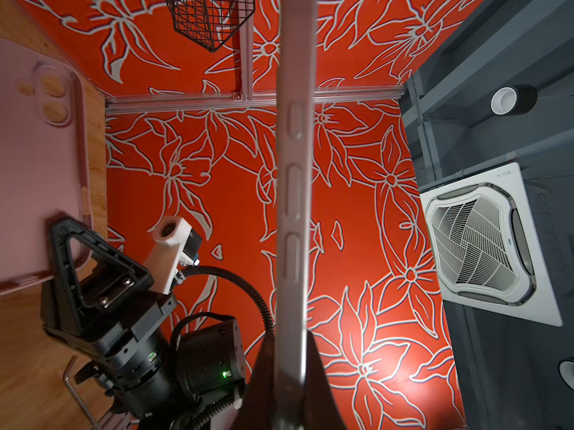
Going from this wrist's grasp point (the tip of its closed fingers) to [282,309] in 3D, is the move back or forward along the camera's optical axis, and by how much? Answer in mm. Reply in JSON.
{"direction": "back", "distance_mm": 32}

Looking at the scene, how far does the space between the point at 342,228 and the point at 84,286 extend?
661mm

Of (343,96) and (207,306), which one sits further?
(343,96)

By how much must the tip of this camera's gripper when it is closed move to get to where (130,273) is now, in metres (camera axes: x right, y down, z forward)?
(-0.137, 0.000, 0.117)

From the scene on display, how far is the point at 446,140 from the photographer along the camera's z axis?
2.623m

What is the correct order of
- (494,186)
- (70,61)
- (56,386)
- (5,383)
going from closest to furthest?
(5,383) < (56,386) < (70,61) < (494,186)

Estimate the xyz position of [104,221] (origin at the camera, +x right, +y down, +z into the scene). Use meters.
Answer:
(-0.447, 0.014, 0.583)

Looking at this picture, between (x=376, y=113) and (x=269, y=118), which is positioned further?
(x=376, y=113)

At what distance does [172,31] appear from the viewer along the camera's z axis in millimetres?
517

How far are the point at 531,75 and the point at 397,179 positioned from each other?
8.013 feet

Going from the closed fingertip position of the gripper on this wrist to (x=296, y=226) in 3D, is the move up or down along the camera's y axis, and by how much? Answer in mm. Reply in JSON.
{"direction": "up", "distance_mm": 45}

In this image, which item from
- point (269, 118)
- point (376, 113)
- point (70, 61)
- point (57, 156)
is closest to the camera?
point (57, 156)

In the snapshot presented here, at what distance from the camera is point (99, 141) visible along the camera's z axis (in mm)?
587

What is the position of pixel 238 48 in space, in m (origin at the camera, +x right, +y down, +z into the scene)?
(-0.120, -0.382, 0.576)

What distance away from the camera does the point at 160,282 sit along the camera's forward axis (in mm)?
248

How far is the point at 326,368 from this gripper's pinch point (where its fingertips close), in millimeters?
720

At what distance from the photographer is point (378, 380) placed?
0.723 meters

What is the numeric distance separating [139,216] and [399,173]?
2.702 ft

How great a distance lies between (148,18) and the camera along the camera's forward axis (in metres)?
0.480

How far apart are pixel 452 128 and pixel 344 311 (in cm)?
278.0

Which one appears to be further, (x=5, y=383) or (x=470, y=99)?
(x=470, y=99)

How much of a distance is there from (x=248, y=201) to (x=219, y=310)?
30.5cm

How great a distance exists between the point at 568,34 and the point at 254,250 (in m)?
2.844

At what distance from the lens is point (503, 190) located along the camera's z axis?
1636 millimetres

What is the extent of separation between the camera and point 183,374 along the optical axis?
238 millimetres

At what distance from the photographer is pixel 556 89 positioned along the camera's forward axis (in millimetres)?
1964

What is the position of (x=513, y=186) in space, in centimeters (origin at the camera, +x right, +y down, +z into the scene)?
(146.0, -17.6, 157.8)
